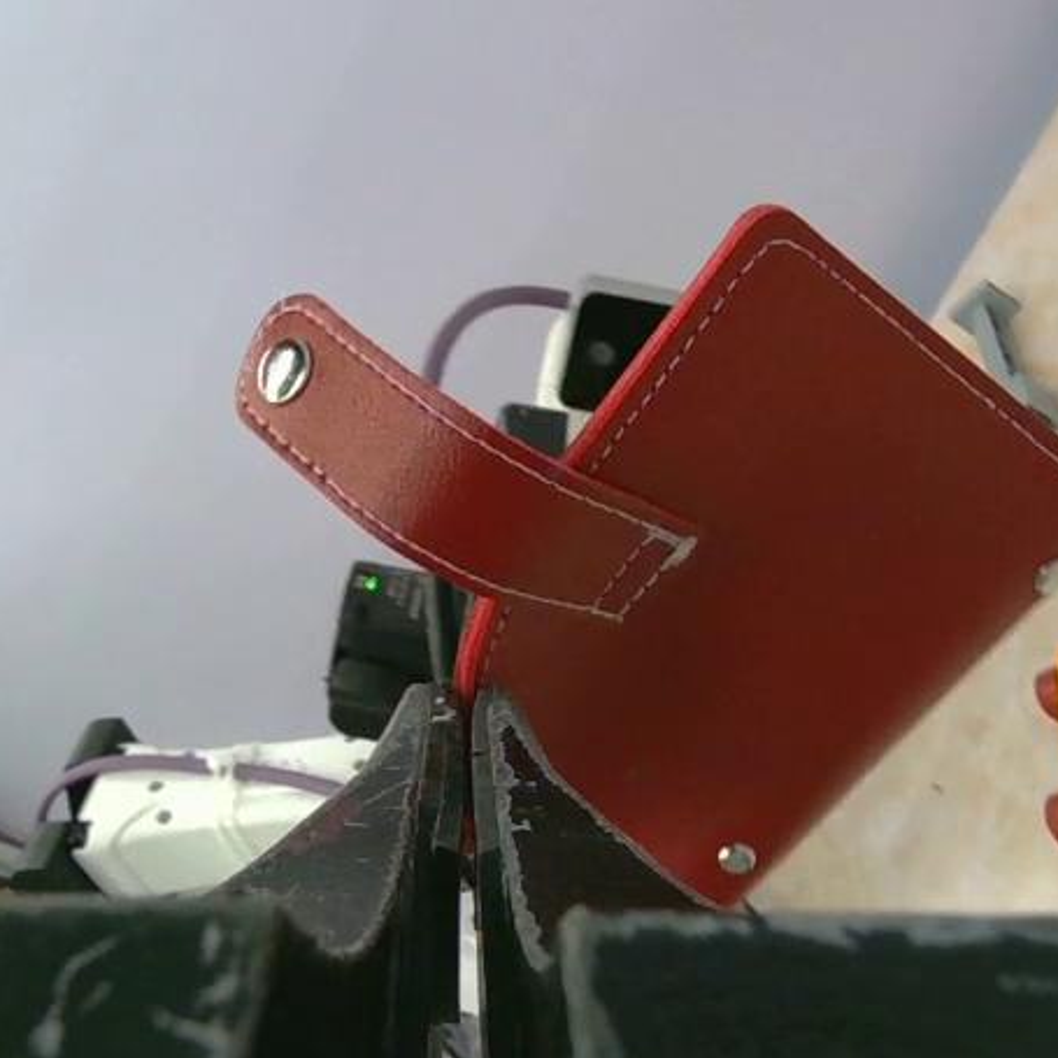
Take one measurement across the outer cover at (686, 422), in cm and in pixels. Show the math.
Physical span ≈ 7.5 cm
Edges: (460, 651), (847, 261)
Span in pixels = √((847 − 460)² + (651 − 261)²) = 549 px
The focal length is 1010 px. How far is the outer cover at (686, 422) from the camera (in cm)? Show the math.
Depth = focal length × physical span ÷ span in pixels = 1010 × 7.5 ÷ 549 = 13.8 cm
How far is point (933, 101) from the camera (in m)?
0.76
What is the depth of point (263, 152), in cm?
69.5
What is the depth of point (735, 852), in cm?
17.3
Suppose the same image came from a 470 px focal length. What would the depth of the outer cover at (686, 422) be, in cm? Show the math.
Depth = focal length × physical span ÷ span in pixels = 470 × 7.5 ÷ 549 = 6.4 cm
